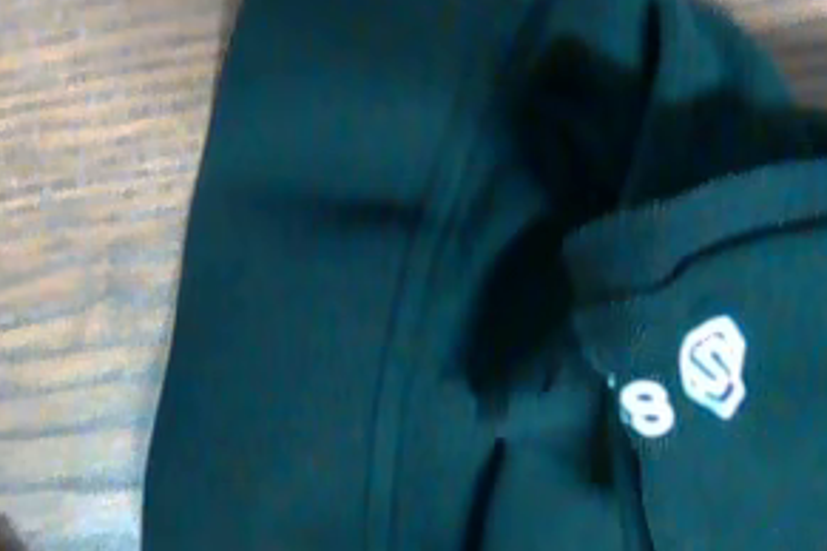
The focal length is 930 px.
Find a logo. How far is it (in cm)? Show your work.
Position in the image: (714, 350)
Opposite edges: (713, 319), (713, 410)
Apparent size = 410 - 319 = 91 px
Real size ≈ 1.9 cm
Depth = focal length × real size / apparent size = 930 × 1.9 / 91 = 19.4 cm
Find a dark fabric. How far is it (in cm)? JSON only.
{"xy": [530, 188], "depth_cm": 22.6}
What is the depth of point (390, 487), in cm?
23.0
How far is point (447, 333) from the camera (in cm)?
22.6
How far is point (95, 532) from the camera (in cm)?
25.2
